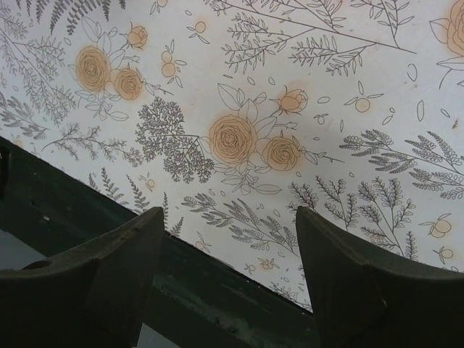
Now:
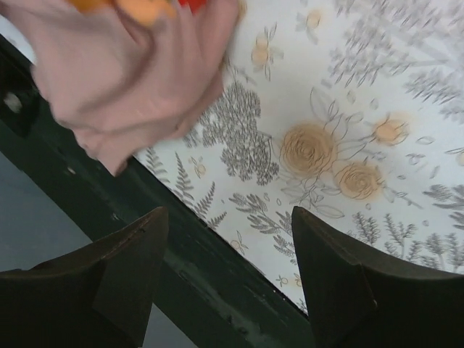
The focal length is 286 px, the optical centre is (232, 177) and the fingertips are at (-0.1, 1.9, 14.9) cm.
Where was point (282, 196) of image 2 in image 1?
[224, 187]
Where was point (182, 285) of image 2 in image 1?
[166, 299]
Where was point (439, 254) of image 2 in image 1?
[374, 200]
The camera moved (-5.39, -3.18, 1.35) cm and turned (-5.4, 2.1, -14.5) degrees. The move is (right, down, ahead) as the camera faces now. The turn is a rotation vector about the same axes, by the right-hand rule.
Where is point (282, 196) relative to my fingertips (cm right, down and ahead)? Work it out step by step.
Same point in image 1: (224, 187)
Lens distortion: small
Corrected for the turn = (224, 187) rotated by (5.4, -2.1, 14.5) degrees = (215, 157)
Disparity in x = 215 - 282 = -67 px
Pixels from centre = 215 - 232 = -17 px
Depth = (focal length · move right - pixels from centre · move ahead) / disparity = (286 · (-5.39) - (-17) · 1.35) / (-67) = (-1541.54 - (-22.95)) / (-67) = -1518.59 / (-67) = 22.7 cm
Right of the camera = (x - centre x) · depth / focal length = (282 - 232) · 22.7 / 286 = 4.0 cm
Down from the camera = (y - centre y) · depth / focal length = (196 - 177) · 22.7 / 286 = 1.5 cm
From the fingertips = (right, down, depth) - fingertips = (4.0, 1.5, 22.7) - (-0.1, 1.9, 14.9) = (4.1, -0.4, 7.8) cm
Would the fingertips close on that exact spot? no
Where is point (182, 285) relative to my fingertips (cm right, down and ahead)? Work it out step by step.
Same point in image 1: (166, 299)
Lens distortion: small
Corrected for the turn = (166, 299) rotated by (5.4, -2.1, 14.5) degrees = (133, 249)
Disparity in x = 133 - 182 = -49 px
Pixels from centre = 133 - 232 = -99 px
Depth = (focal length · move right - pixels from centre · move ahead) / disparity = (286 · (-5.39) - (-99) · 1.35) / (-49) = (-1541.54 - (-133.65)) / (-49) = -1407.89 / (-49) = 28.7 cm
Right of the camera = (x - centre x) · depth / focal length = (182 - 232) · 28.7 / 286 = -5.0 cm
Down from the camera = (y - centre y) · depth / focal length = (285 - 177) · 28.7 / 286 = 10.8 cm
From the fingertips = (right, down, depth) - fingertips = (-5.0, 10.8, 28.7) - (-0.1, 1.9, 14.9) = (-4.9, 8.9, 13.8) cm
Would the fingertips close on that exact spot? no
